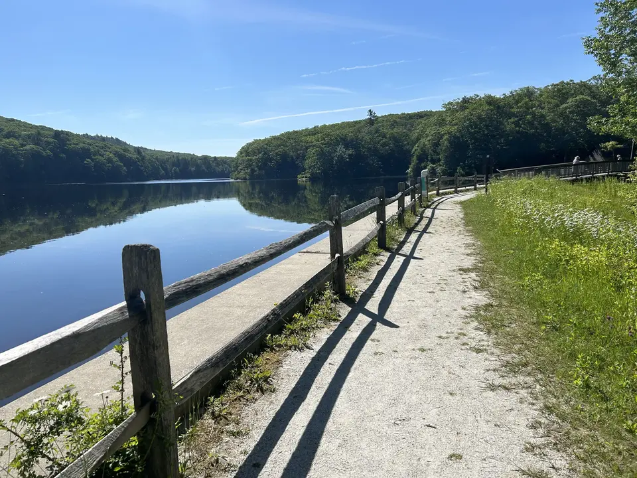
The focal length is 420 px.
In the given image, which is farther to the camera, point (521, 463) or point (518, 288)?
point (518, 288)

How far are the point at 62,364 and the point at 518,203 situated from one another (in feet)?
37.4

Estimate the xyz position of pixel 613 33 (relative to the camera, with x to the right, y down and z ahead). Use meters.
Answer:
(16.88, -11.75, 24.11)

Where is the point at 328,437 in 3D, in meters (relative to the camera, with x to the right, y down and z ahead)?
(0.07, 1.35, 2.88)

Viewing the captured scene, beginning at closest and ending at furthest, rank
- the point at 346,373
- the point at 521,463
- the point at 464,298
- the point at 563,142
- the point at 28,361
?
1. the point at 28,361
2. the point at 521,463
3. the point at 346,373
4. the point at 464,298
5. the point at 563,142

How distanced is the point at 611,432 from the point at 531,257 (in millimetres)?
4687

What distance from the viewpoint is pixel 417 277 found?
282 inches

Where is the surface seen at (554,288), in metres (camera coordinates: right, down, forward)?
(2.93, 0.61, 5.24)

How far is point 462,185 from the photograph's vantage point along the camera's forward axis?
3391 cm

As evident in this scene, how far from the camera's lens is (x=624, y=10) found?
23.0m

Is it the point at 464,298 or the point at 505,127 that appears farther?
the point at 505,127

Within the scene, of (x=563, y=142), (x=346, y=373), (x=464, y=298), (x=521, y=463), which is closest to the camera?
(x=521, y=463)

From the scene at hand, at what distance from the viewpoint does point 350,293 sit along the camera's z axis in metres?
6.21

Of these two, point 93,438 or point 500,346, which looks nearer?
point 93,438

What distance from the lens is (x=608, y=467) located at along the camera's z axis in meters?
2.38

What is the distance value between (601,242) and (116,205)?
1929 inches

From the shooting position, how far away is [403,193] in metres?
12.2

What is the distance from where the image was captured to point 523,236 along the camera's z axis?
847 centimetres

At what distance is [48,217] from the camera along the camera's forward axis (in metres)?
35.6

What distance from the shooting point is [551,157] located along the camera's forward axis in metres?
77.9

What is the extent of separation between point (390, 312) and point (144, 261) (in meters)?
3.88

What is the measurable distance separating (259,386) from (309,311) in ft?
6.19

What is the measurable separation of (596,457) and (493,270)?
4.99 meters
